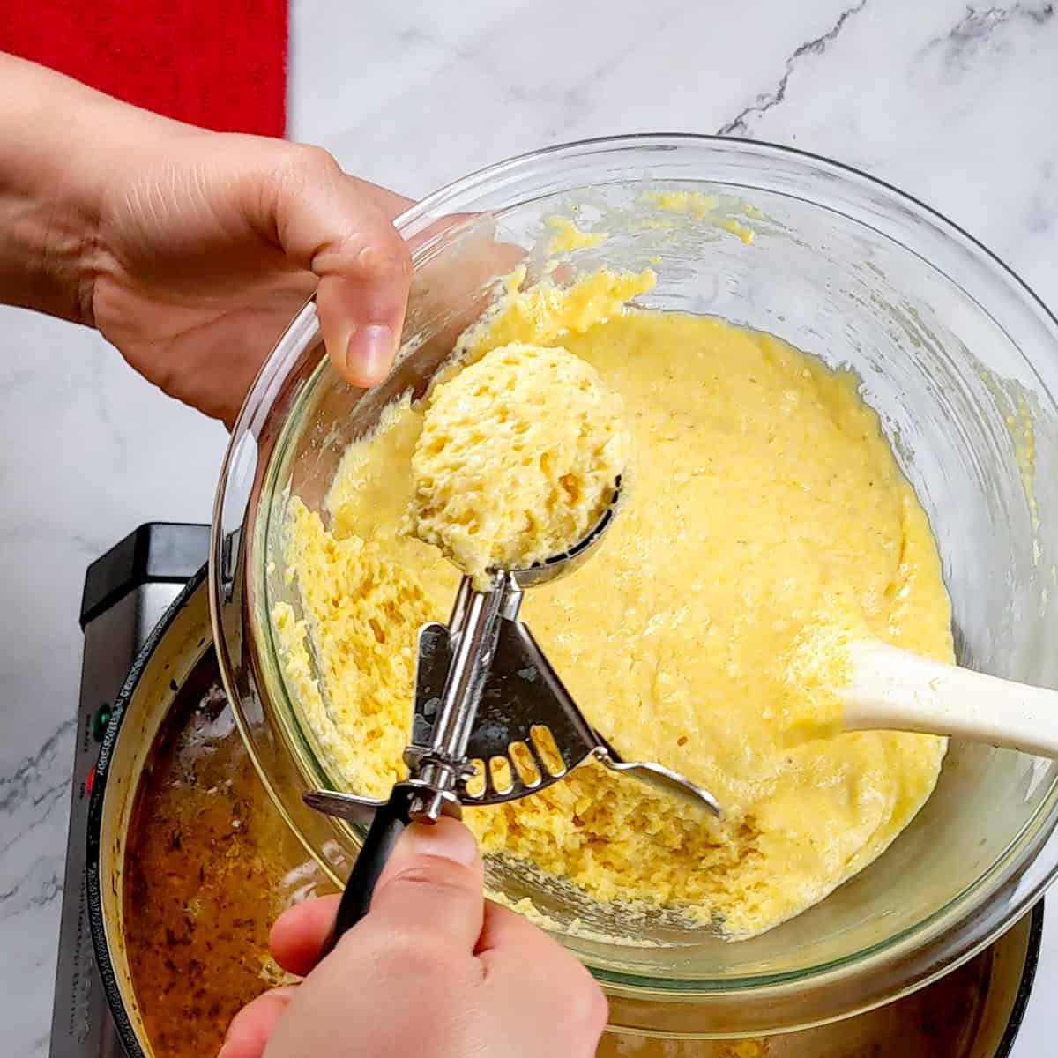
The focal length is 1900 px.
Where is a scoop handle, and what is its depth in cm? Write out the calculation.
Pixel: (371, 863)
Edge pixels: (324, 954), (406, 787)
Apparent span = sqrt((406 - 324)**2 + (954 - 787)**2) = 186 px
Real span ~ 4.5 cm
Depth = focal length * real span / apparent span = 1900 * 4.5 / 186 = 46.0 cm
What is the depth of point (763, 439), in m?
0.611
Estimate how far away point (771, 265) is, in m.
0.606
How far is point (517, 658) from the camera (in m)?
0.512
